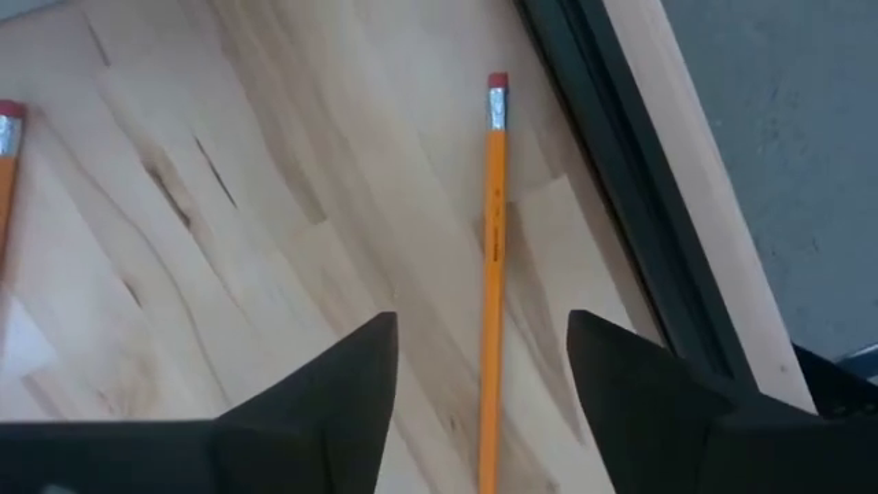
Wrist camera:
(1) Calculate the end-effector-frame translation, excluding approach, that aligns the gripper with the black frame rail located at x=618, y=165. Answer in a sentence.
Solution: You'd go 2.0 inches right and 1.1 inches up.
